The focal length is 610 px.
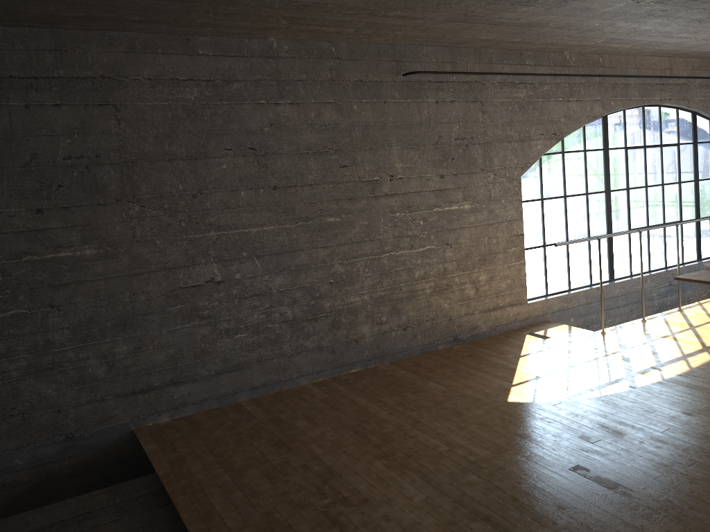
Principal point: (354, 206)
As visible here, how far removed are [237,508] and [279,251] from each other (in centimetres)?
186

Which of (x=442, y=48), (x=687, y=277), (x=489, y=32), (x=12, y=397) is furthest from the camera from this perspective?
(x=442, y=48)

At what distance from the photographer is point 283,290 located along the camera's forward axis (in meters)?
4.41

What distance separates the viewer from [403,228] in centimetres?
492

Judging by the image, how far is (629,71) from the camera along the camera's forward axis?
6.28m

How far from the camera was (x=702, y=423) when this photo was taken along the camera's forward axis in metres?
3.43

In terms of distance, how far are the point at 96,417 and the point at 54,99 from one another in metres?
1.96

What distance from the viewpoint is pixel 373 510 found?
2.79m

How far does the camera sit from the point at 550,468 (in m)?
3.06

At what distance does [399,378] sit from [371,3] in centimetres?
263

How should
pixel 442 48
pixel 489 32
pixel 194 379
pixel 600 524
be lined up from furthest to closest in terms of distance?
pixel 442 48, pixel 489 32, pixel 194 379, pixel 600 524

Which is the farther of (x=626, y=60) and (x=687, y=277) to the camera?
(x=626, y=60)

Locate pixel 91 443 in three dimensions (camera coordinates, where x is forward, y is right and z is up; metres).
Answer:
(3.78, -1.63, -1.47)

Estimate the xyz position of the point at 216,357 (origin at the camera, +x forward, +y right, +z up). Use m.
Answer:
(4.17, -0.94, -1.03)

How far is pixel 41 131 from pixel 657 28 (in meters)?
4.60

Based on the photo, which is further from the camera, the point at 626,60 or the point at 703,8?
the point at 626,60

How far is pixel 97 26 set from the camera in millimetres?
3662

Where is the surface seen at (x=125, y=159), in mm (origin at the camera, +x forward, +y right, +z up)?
(3853, -1443, 296)

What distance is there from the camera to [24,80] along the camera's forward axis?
3564mm

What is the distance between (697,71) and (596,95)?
5.70ft

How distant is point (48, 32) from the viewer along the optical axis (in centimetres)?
362

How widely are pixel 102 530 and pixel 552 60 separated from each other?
5.07m

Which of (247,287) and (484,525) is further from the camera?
(247,287)
